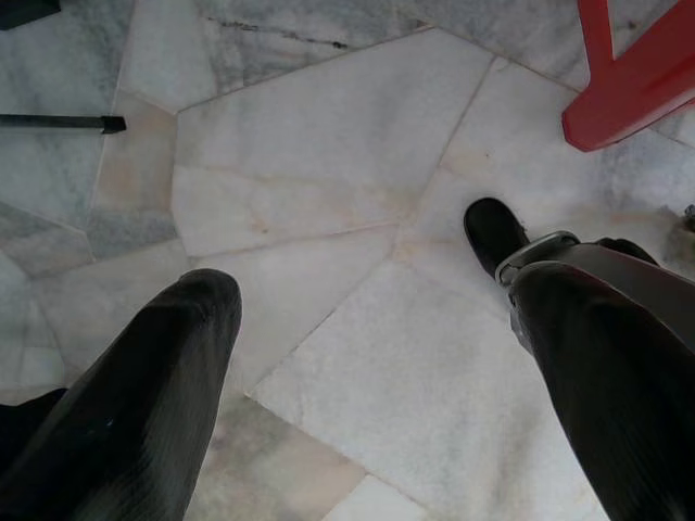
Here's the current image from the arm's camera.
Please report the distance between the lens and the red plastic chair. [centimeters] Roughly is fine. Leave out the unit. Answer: 37
